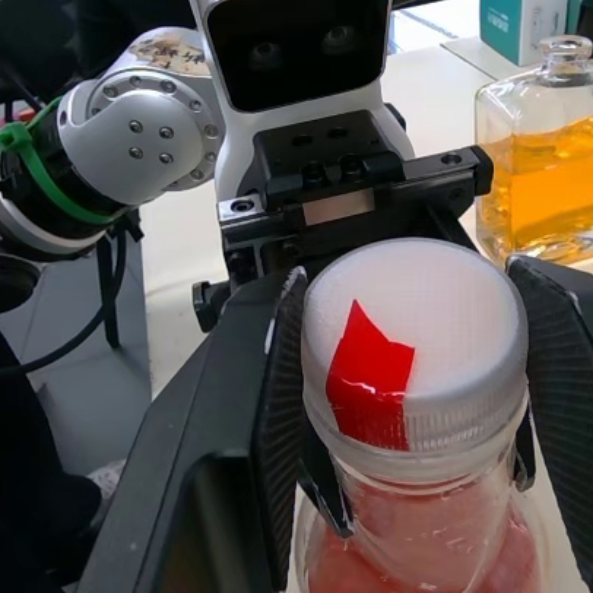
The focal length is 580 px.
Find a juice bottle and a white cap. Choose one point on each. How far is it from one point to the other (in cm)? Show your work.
Juice bottle: pixel (414, 367), depth ≈ 8.2 cm
White cap: pixel (416, 333), depth ≈ 8.6 cm
Gap in the image plane ≈ 0.4 cm
Depth gap = 8.6 - 8.2 = 0.4 cm
Total distance = √(gap in the image plane² + depth gap²) = √(0.4² + 0.4²) = 0.6 cm
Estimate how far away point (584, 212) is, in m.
0.355
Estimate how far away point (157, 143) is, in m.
0.229
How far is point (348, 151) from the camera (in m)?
0.145
